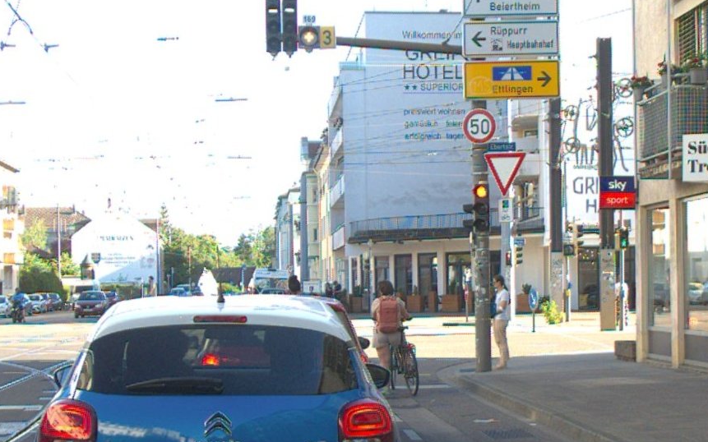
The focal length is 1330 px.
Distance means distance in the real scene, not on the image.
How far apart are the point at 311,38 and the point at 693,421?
11.6 meters

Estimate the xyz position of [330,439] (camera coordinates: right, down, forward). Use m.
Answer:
(-0.10, 0.88, 5.59)

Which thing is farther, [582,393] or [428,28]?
[428,28]

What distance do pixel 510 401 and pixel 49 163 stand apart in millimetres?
26662

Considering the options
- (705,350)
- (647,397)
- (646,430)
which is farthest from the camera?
(705,350)

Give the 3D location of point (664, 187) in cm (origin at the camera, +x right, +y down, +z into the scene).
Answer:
(512, -52, 2193)

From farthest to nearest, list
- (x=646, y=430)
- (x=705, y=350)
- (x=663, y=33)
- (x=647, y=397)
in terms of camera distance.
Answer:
(x=663, y=33)
(x=705, y=350)
(x=647, y=397)
(x=646, y=430)

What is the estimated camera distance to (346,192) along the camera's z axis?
244ft

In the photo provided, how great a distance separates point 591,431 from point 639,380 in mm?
5454

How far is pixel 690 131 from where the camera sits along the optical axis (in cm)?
1926

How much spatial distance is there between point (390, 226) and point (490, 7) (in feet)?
167

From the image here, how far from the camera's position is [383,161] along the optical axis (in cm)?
7427

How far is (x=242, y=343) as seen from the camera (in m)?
5.75

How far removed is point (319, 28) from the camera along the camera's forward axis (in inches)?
905

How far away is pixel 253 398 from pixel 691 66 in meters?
14.9

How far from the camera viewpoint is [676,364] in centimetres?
2132

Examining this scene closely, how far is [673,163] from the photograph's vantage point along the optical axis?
19.4 metres

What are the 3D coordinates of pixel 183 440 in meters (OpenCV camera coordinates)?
(-0.71, 0.88, 5.54)

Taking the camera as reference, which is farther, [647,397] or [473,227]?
[473,227]

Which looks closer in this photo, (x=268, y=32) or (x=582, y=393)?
(x=582, y=393)

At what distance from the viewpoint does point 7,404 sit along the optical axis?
684 inches

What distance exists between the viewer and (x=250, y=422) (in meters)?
5.55

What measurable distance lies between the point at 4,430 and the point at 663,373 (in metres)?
10.1
